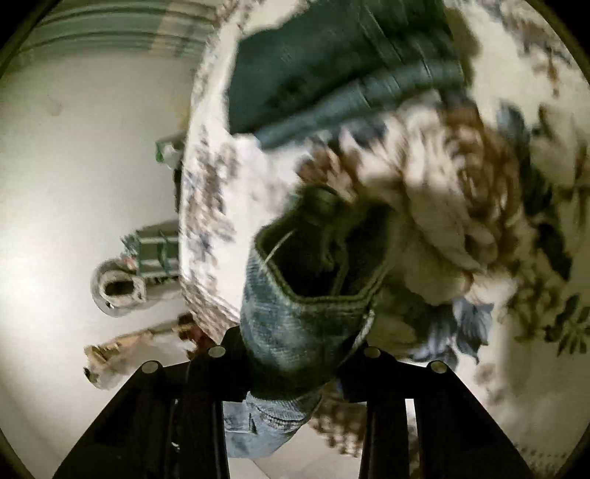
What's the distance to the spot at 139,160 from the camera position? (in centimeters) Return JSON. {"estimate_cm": 151.2}
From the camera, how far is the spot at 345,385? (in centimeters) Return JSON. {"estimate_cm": 6.6}
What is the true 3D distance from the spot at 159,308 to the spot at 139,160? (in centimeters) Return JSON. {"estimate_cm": 136.9}
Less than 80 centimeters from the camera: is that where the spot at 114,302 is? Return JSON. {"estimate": false}
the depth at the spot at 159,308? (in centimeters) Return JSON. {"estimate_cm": 182.7}
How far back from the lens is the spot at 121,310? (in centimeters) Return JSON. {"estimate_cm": 153.4}
